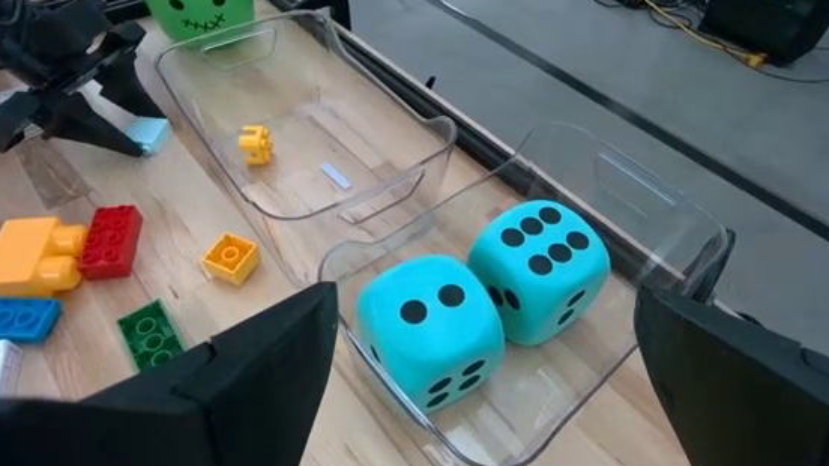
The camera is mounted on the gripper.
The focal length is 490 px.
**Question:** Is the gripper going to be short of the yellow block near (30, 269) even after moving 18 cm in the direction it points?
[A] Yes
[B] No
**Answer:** [A]

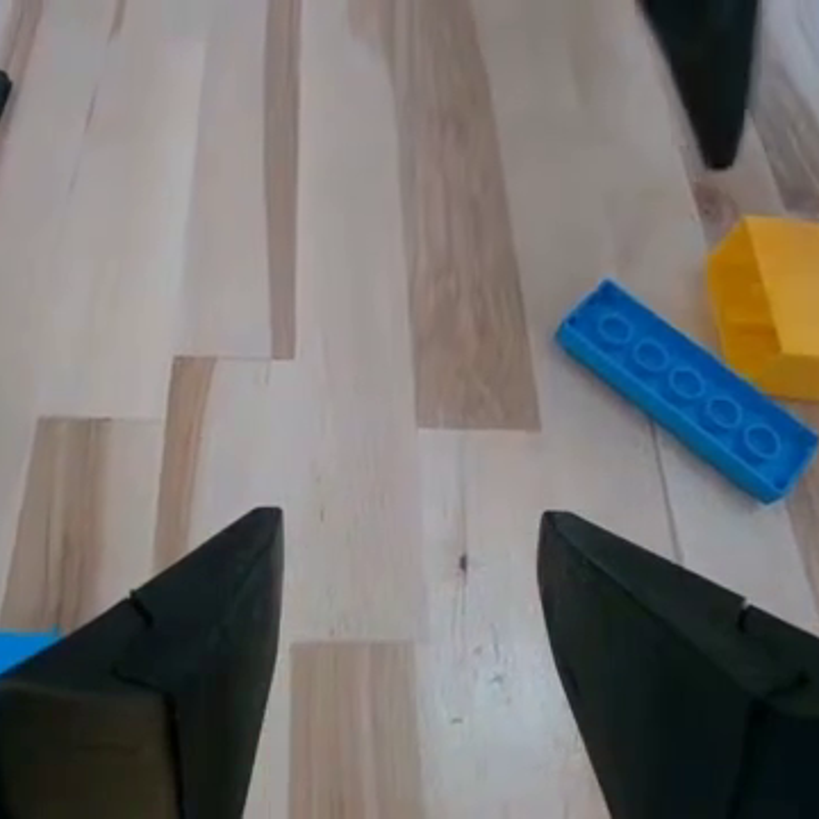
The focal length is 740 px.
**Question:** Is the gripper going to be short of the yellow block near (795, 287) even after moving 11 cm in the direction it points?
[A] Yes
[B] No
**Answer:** [A]

